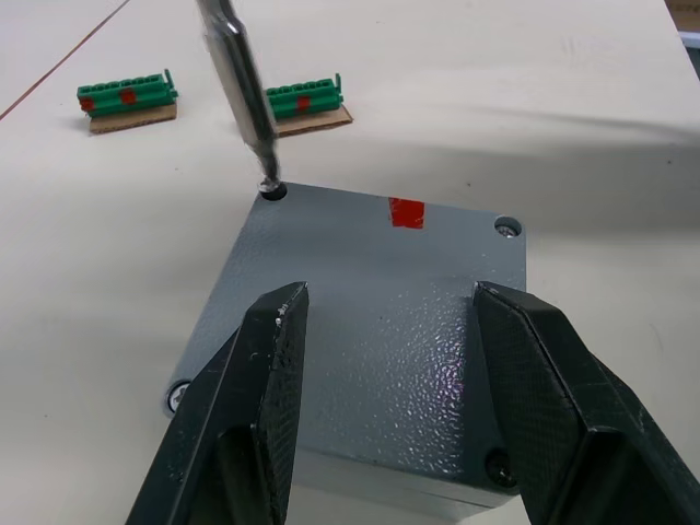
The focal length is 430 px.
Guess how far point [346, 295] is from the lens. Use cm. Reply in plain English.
10.7 centimetres or so.
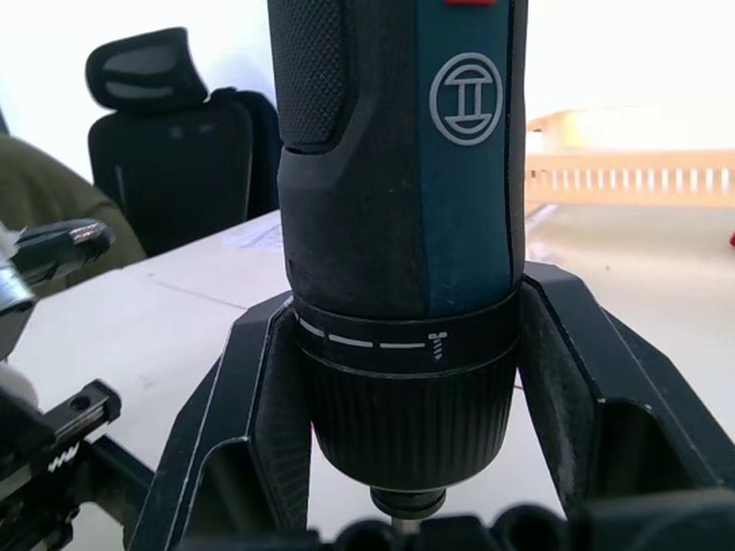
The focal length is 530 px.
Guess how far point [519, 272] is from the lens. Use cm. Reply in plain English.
8.2 centimetres or so.
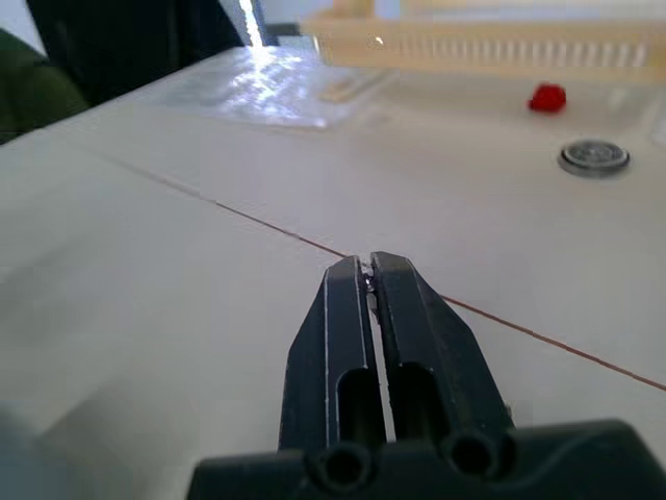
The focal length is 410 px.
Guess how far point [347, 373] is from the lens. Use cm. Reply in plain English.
6.3 centimetres or so.
